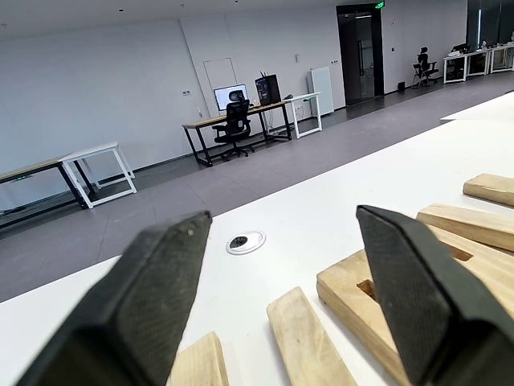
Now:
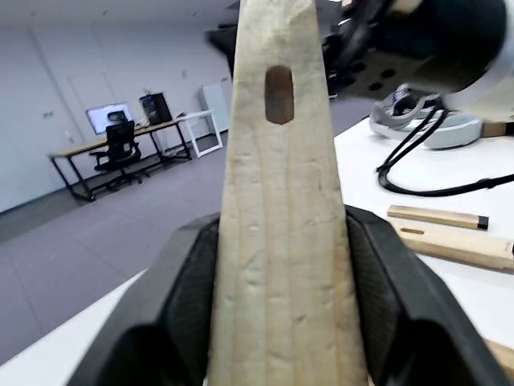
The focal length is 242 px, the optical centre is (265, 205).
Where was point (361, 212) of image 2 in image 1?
on the gripper
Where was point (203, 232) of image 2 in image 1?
on the gripper
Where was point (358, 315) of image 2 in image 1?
on the gripper
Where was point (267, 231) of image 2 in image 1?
out of view
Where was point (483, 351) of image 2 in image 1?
on the gripper
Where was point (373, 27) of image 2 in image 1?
out of view
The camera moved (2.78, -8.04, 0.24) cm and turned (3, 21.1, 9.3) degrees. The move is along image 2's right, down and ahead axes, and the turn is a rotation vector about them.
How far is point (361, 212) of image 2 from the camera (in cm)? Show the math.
In image 1: it moves with the camera, so can't triangulate
Depth by eye: about 7.7 cm
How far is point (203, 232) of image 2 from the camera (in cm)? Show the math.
In image 1: it moves with the camera, so can't triangulate
Depth by eye: about 7.3 cm
